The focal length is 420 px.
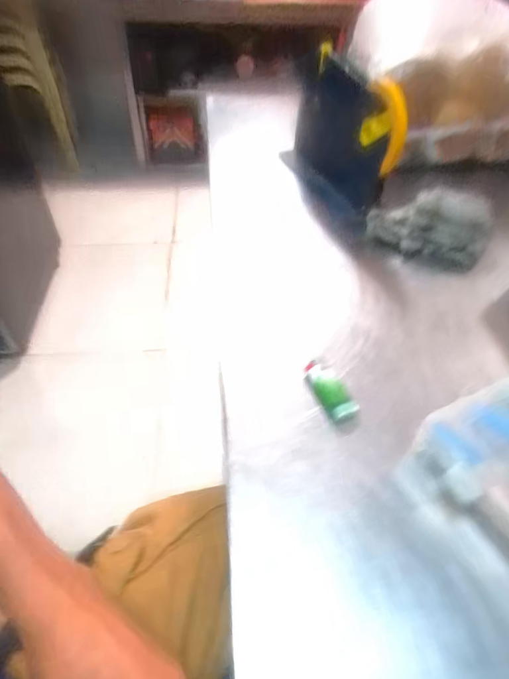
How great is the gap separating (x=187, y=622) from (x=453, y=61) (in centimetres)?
71.2

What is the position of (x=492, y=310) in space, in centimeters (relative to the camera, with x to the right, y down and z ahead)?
(24.2, -2.9, 42.5)

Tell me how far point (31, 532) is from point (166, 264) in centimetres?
146.7

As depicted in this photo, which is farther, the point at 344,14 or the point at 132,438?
the point at 132,438

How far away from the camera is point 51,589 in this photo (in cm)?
25.6

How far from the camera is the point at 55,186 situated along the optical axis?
1.730 m

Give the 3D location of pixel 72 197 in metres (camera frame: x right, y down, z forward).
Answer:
(-0.710, -0.555, 1.625)

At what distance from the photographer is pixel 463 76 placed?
533 mm

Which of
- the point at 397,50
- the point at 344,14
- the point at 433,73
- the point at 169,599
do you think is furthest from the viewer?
the point at 344,14

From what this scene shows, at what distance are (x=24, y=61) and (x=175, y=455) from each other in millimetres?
1600

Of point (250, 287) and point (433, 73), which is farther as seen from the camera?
point (250, 287)

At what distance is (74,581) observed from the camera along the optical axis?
0.869 feet

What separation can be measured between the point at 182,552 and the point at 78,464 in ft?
5.144

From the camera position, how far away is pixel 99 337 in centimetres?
187.1

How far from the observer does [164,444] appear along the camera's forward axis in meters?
1.828

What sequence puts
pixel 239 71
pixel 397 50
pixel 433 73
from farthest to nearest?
pixel 239 71 → pixel 397 50 → pixel 433 73

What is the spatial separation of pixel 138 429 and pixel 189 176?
1.161m

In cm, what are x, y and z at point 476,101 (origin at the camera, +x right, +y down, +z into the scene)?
(29.4, -31.5, 55.1)

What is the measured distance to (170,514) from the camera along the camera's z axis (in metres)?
0.471

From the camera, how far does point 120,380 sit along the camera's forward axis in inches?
70.17

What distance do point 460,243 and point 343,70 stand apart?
234 mm

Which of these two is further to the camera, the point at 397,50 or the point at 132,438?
the point at 132,438

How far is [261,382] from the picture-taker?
1.889 metres
